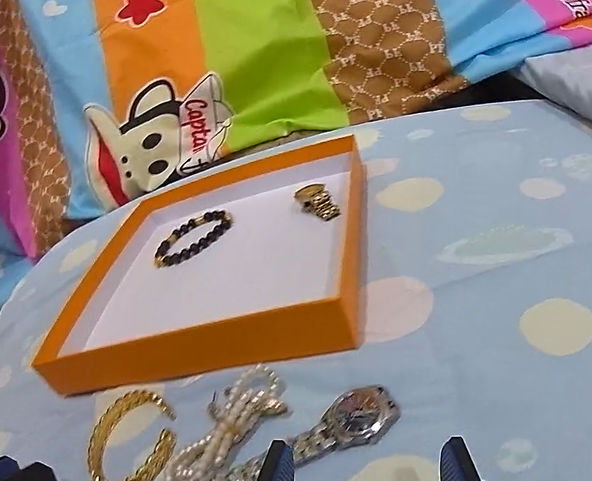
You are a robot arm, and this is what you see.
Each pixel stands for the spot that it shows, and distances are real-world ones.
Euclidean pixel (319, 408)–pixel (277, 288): 9.9 centimetres
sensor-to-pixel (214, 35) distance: 52.6 centimetres
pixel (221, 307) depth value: 26.8 centimetres
